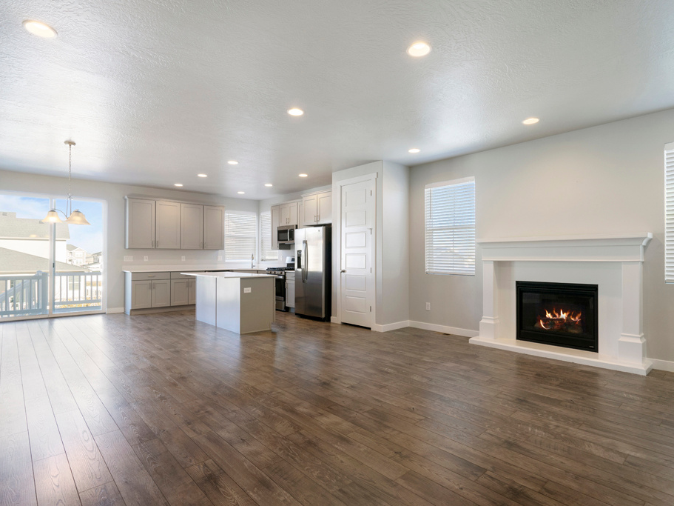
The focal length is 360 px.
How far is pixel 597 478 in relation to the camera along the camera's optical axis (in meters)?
1.91

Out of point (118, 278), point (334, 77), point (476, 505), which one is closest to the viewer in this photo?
point (476, 505)

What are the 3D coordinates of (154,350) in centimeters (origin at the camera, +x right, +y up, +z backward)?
(-231, -123, -462)

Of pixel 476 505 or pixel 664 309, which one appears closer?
pixel 476 505

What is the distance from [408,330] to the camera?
5.78 meters

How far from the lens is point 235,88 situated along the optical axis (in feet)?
10.9

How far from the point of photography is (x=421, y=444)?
2.27 metres

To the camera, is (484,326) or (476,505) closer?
(476,505)

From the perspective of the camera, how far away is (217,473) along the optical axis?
1989mm

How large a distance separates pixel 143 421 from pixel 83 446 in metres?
0.39

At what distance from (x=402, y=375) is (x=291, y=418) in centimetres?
135

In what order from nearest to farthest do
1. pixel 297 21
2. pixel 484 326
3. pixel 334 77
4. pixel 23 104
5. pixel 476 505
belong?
pixel 476 505 < pixel 297 21 < pixel 334 77 < pixel 23 104 < pixel 484 326

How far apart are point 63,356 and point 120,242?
12.9ft

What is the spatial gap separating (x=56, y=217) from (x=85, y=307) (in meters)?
3.23

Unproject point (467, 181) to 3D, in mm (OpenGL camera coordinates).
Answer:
(1965, 1070, -5395)

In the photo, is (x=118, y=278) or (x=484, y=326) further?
(x=118, y=278)

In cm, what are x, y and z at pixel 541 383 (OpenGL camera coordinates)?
(192, -122, -335)

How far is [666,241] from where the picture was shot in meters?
3.69

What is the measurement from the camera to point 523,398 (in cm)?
299

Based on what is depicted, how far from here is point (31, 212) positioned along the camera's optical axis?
6.89m

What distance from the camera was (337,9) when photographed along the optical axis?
224 centimetres

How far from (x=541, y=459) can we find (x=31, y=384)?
4232mm

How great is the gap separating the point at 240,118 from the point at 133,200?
481 cm
